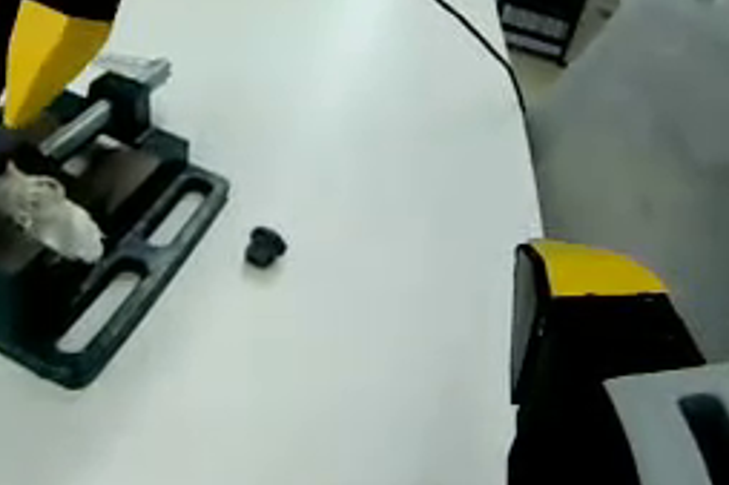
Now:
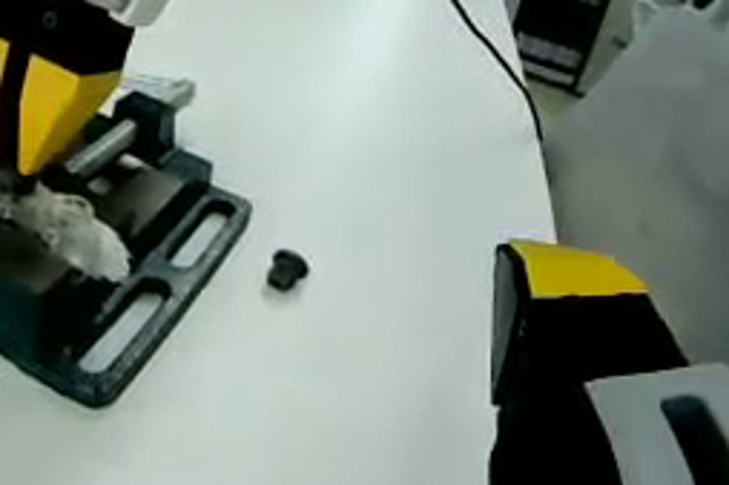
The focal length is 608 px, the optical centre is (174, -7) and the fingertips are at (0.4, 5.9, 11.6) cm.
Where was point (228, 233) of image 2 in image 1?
[205, 212]
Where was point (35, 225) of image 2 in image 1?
[8, 207]
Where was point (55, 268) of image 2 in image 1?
[29, 249]
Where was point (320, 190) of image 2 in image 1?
[301, 167]
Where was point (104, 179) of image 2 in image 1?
[80, 159]
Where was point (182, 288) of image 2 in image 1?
[159, 267]
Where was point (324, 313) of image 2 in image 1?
[304, 291]
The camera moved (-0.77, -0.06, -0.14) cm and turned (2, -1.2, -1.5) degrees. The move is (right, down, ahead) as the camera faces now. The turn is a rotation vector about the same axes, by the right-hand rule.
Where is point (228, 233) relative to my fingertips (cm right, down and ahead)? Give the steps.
Same point in image 1: (205, 212)
Lens distortion: too large to triangulate
Estimated depth: about 28.2 cm
Right of the camera: about 2.6 cm
Down from the camera: about 11.8 cm
From the fingertips = (right, down, depth) - fingertips = (2.6, 11.8, 28.2) - (0.4, 5.9, 11.6) = (2.2, 5.9, 16.6) cm
Between the fingers? no
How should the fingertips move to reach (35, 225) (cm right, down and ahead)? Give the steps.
Same point in image 1: (8, 207)
Lens distortion: too large to triangulate
Estimated depth: about 20.6 cm
Right of the camera: about -5.1 cm
Down from the camera: about 8.5 cm
From the fingertips = (right, down, depth) - fingertips = (-5.1, 8.5, 20.6) - (0.4, 5.9, 11.6) = (-5.5, 2.6, 9.0) cm
Between the fingers? no
